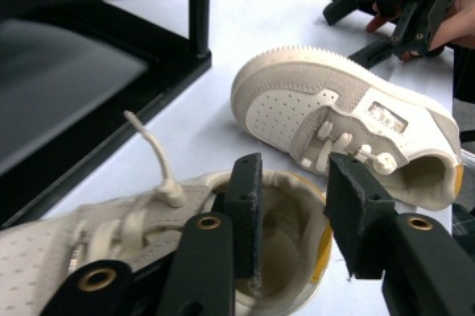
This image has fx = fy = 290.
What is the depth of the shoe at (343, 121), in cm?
17.9
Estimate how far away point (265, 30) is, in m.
0.32
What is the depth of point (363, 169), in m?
0.09
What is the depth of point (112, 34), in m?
0.25
